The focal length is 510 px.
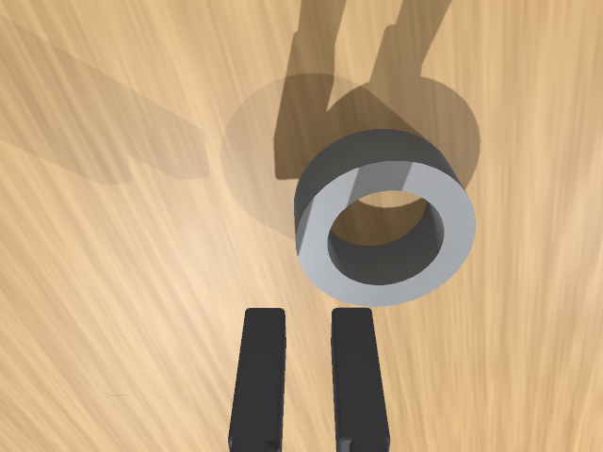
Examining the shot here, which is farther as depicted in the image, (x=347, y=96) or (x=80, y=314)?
(x=80, y=314)

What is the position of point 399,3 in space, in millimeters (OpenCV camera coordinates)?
(23, -54, 123)

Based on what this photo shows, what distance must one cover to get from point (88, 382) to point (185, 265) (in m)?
0.072

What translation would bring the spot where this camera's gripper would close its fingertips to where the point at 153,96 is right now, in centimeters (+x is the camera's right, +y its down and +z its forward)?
(-4.1, -5.9, 0.3)

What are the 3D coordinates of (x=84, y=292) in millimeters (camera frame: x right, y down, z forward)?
(-72, 22, 171)

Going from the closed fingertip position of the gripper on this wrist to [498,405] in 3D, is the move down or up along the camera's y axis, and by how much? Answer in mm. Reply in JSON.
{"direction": "down", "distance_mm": 50}

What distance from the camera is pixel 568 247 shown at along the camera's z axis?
0.168m

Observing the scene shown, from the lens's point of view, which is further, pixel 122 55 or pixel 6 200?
pixel 6 200

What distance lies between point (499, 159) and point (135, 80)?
10.3 cm

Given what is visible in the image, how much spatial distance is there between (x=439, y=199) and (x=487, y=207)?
3.3 centimetres

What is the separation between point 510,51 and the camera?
13.1 centimetres

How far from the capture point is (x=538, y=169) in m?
0.151

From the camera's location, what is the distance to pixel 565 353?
0.651ft

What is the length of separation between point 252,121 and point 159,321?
83 millimetres

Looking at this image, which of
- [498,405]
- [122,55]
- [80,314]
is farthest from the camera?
[498,405]

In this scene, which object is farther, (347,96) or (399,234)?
(399,234)

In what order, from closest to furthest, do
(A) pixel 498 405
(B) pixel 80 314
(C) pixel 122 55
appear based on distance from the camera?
(C) pixel 122 55, (B) pixel 80 314, (A) pixel 498 405

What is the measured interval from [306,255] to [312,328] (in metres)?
0.052

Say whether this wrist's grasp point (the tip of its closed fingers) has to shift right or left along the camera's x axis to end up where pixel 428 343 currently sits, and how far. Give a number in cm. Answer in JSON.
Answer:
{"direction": "right", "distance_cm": 4.6}

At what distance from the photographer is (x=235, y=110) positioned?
0.137 metres

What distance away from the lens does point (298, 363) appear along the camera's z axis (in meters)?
0.195

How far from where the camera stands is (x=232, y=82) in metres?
0.132

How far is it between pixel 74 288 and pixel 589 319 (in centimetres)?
18.2

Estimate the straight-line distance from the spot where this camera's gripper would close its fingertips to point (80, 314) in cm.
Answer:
9.0

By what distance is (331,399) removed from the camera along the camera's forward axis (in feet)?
0.685

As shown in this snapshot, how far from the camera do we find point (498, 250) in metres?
0.168

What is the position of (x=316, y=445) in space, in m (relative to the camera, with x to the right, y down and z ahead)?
(0.006, 0.097, 0.227)
